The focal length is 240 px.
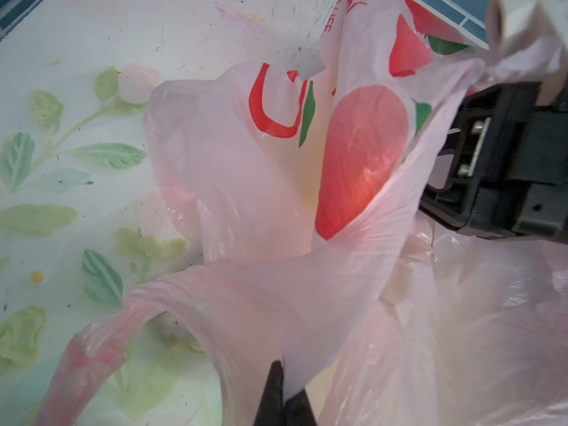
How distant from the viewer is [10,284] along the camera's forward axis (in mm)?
167

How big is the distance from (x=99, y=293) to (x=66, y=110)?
0.16 m

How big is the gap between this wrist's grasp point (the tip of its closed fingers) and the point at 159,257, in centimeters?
15.4

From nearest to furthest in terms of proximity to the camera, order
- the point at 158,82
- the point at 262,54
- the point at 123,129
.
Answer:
the point at 123,129, the point at 158,82, the point at 262,54

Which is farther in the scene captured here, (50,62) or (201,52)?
(201,52)

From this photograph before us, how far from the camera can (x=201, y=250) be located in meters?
0.21

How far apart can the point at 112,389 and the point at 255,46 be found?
35.6 cm

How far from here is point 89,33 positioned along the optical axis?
0.833 feet

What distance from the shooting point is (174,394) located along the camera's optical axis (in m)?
0.17

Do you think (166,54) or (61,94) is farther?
(166,54)

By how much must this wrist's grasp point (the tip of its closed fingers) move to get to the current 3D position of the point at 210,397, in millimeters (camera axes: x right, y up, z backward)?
(-56, -77, -87)

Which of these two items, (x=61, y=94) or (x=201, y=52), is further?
(x=201, y=52)

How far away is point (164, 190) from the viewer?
22.0 centimetres

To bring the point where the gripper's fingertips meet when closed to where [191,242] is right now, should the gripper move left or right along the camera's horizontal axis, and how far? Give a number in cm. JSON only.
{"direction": "left", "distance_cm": 8.2}

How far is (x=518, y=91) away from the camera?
0.11 meters

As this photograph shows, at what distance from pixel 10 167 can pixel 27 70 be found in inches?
3.61

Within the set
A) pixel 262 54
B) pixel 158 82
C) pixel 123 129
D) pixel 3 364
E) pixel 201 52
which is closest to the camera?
pixel 3 364

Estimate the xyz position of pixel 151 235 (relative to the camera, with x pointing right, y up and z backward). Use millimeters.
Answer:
(-114, -19, -205)

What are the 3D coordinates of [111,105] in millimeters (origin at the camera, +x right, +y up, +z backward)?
(-164, 95, -234)

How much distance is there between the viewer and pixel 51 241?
18.3cm

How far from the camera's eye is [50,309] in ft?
0.55

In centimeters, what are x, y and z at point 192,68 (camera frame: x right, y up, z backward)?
(-10.2, 14.7, -27.5)

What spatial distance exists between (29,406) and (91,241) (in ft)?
0.35

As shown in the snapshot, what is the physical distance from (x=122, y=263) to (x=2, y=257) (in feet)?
0.26

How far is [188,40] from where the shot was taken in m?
0.29

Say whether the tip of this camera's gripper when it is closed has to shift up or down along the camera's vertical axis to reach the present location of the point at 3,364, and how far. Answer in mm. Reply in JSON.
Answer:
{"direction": "down", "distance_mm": 37}

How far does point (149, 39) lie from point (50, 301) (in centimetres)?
25.7
